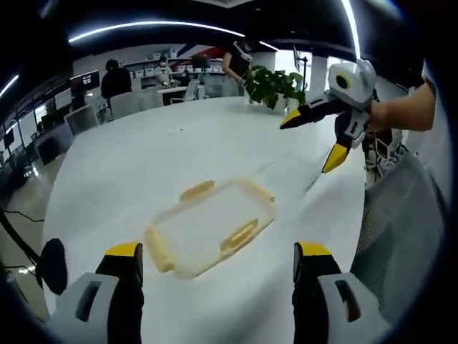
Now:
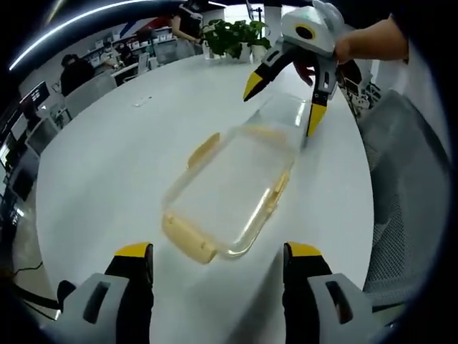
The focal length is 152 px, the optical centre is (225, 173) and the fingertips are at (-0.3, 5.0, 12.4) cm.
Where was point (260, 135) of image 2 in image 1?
[253, 192]
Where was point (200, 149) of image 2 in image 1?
[191, 190]
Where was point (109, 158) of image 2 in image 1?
[129, 169]
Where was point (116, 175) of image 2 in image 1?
[129, 184]
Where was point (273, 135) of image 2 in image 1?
[263, 195]
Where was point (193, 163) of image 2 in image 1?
[184, 200]
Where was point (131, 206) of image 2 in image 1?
[130, 213]
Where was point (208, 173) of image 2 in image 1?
[194, 210]
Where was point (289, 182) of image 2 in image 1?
[258, 237]
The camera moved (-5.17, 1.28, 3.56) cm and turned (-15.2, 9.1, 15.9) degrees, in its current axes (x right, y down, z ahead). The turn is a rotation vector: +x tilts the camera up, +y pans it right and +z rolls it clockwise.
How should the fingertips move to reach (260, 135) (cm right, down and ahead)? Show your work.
Match in image 1: (253, 192)
Lens distortion: small
Without the rotation = (253, 192) rotated by (15.2, -9.1, -15.9) degrees = (227, 147)
Parallax in x = 227 - 260 = -33 px
Pixels from centre = 227 - 225 = 2 px
Depth = (focal length * move right - pixels from centre * move ahead) / parallax = (152 * (-5.17) - 2 * 3.56) / (-33) = (-785.84 - 7.12) / (-33) = -792.96 / (-33) = 24.0 cm
Right of the camera ≈ 5.7 cm
Down from the camera ≈ -6.4 cm
Offset = (right, down, depth) - fingertips = (5.7, -6.4, 24.0) - (-0.3, 5.0, 12.4) = (6.0, -11.4, 11.6) cm
Between the fingers? no
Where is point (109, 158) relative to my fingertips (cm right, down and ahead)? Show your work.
Match in image 1: (129, 169)
Lens distortion: too large to triangulate
Depth ≈ 22.6 cm
Right of the camera ≈ -22.3 cm
Down from the camera ≈ -2.9 cm
Offset = (right, down, depth) - fingertips = (-22.3, -2.9, 22.6) - (-0.3, 5.0, 12.4) = (-22.0, -7.9, 10.2) cm
Between the fingers? no
